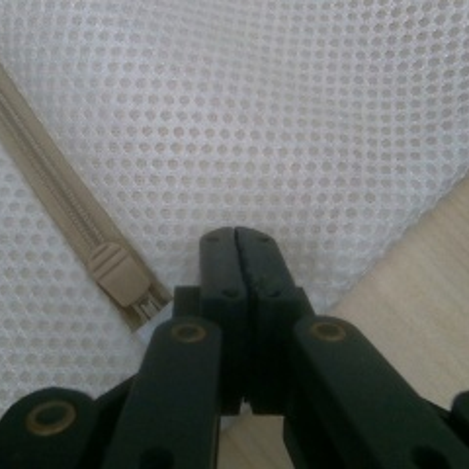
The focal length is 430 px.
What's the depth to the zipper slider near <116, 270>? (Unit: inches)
3.9
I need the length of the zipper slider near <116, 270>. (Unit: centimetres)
1.6
